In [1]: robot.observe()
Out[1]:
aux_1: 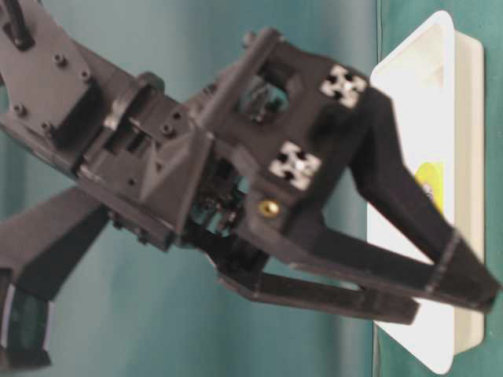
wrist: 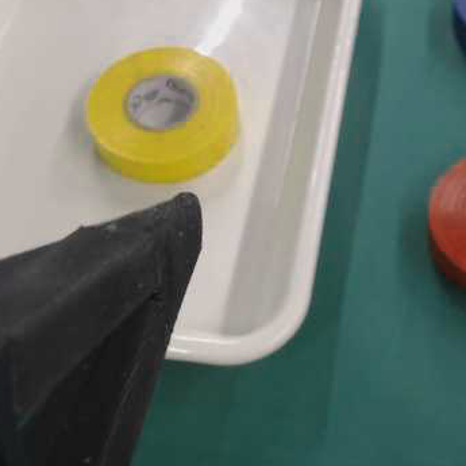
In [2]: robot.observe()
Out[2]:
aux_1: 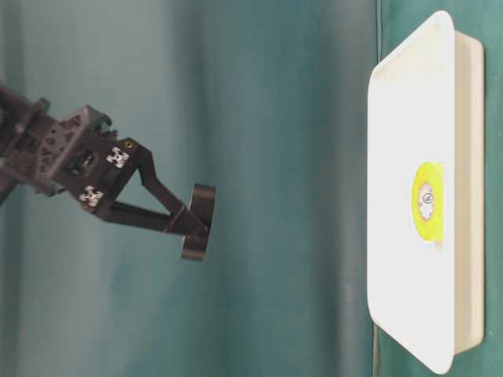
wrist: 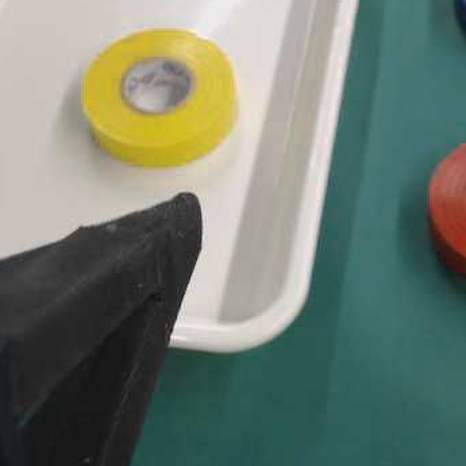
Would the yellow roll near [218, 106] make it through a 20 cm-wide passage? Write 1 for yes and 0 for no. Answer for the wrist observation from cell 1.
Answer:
1
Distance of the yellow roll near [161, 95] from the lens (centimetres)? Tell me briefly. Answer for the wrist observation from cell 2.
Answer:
I'd estimate 43.9 cm.
